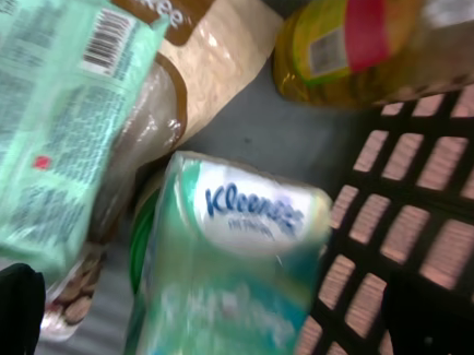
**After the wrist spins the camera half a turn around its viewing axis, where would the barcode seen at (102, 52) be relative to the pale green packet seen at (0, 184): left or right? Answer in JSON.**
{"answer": "left"}

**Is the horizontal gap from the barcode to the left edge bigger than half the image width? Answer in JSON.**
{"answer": "no"}

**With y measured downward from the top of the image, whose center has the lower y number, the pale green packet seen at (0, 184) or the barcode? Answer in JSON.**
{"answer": "the barcode"}

